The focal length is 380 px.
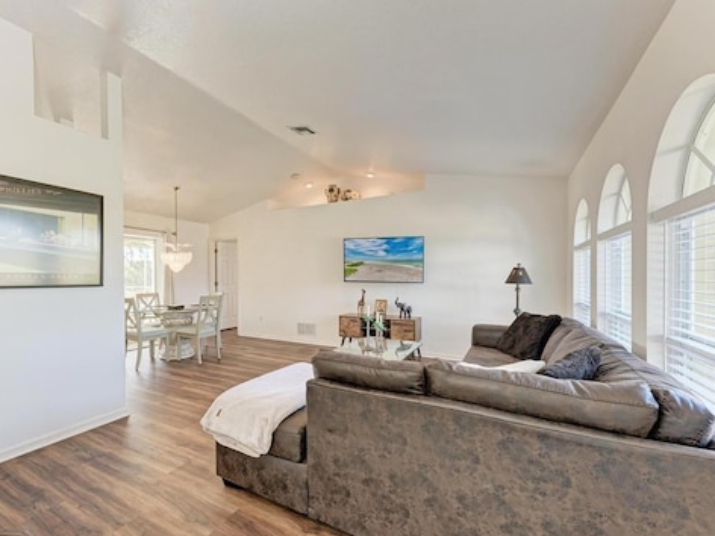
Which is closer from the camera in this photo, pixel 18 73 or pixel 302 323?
pixel 18 73

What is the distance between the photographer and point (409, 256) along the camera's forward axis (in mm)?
6029

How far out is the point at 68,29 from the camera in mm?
2448

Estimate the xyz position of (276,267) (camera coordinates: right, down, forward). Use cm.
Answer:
(-161, -1, 708)

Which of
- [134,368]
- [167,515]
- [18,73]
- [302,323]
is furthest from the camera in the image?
[302,323]

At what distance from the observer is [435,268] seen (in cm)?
595

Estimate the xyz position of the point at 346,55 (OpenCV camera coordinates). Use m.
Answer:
(-0.10, -1.40, 2.52)

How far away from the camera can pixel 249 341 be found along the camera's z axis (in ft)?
22.3

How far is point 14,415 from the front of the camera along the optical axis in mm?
2327

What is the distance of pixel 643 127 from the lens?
8.24ft

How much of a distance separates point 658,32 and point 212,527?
3381 millimetres

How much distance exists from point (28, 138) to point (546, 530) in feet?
12.2

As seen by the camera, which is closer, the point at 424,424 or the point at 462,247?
the point at 424,424

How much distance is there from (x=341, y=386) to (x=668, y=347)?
1.94 meters

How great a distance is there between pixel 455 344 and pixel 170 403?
4056 mm

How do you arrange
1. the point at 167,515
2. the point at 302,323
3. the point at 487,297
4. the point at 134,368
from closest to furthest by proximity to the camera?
the point at 167,515 → the point at 134,368 → the point at 487,297 → the point at 302,323

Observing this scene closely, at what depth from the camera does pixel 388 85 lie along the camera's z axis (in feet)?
9.49

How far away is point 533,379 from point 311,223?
555 centimetres

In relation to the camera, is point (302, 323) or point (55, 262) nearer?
point (55, 262)

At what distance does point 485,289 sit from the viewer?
5728mm

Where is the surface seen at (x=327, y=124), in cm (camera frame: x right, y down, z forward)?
(-34, -149, 394)

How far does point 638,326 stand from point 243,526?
8.71 ft

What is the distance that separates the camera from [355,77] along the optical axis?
2.82 m
